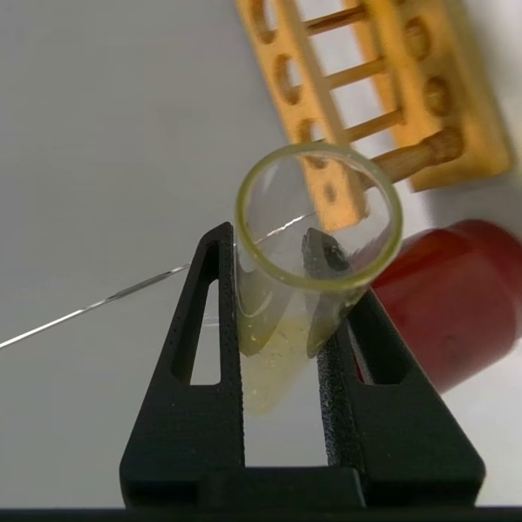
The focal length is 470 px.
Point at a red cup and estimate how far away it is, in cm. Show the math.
Position in the image: (460, 288)
Endpoints: (425, 232), (504, 355)
Size in the image = √((504 - 425)² + (355 - 232)²) = 146 px
True size ≈ 7.1 cm
Depth = focal length · true size / size in the image = 470 · 7.1 / 146 = 22.9 cm
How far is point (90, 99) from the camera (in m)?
0.391
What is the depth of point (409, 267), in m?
0.226
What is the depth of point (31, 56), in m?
0.380
